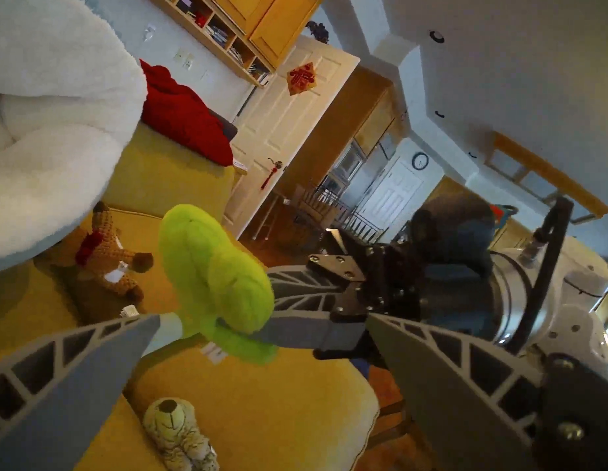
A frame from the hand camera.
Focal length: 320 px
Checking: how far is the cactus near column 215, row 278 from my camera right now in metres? approximately 0.14 m
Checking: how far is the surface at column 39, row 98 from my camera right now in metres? approximately 0.33 m
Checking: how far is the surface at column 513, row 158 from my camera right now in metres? approximately 3.63 m
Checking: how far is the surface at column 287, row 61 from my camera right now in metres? approximately 2.83 m
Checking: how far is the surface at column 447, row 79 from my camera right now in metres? approximately 3.36 m
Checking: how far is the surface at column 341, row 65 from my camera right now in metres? approximately 2.66 m
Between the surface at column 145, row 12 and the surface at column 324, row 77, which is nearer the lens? the surface at column 145, row 12
